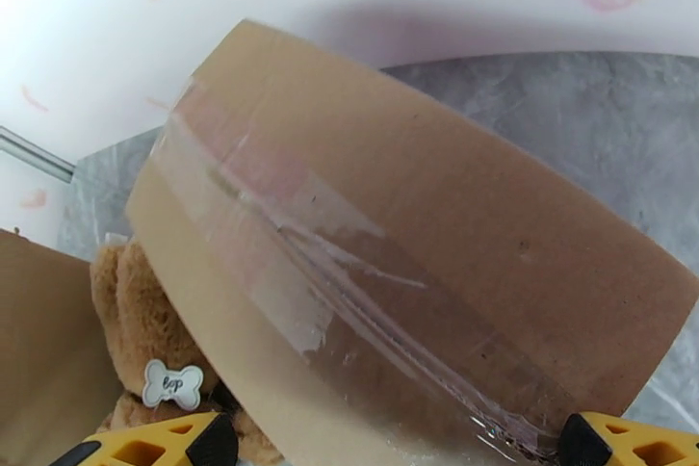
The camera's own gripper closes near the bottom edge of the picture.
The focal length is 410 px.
Input: What's the sideways correction so the jaws line up with the brown plush toy?
Output: Left: 0.167 m
Input: What distance along the pointing axis separates the jaws from the brown plush toy?
Output: 0.117 m
